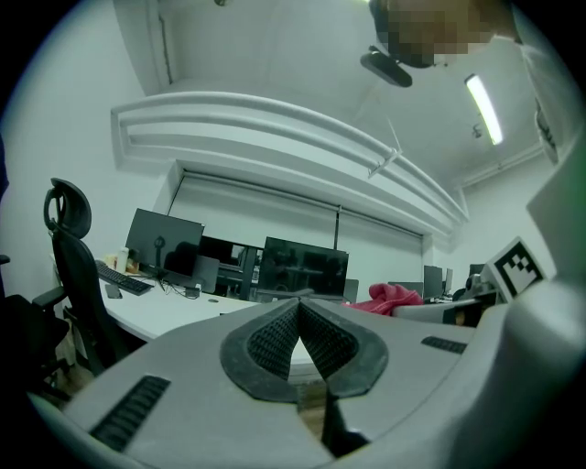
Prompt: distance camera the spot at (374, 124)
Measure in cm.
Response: Approximately 116.9 centimetres.

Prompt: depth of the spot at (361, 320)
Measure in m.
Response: Approximately 0.067 metres.

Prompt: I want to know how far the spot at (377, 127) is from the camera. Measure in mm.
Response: Approximately 1198 millimetres.

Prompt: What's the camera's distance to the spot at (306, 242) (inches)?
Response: Approximately 53.2 inches.

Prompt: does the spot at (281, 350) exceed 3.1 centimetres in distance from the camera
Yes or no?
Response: Yes.

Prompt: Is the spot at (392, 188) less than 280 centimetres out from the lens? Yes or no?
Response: Yes.

